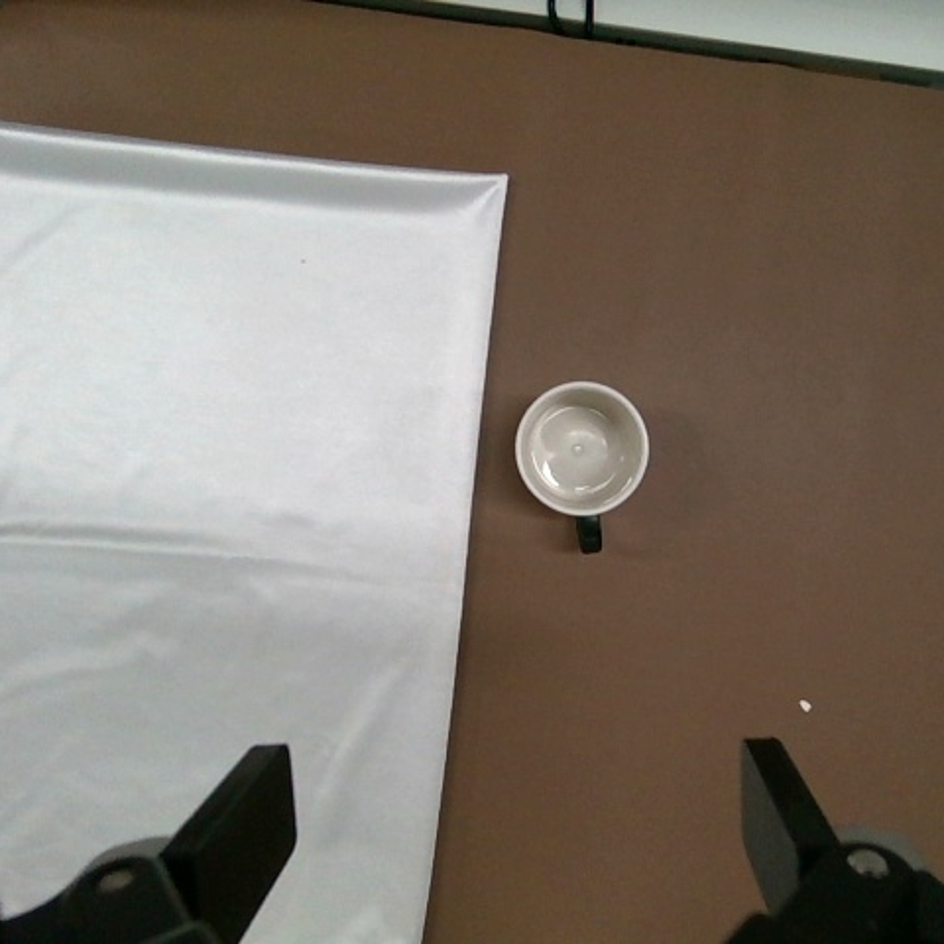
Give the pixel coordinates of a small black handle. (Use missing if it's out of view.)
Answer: (587, 533)
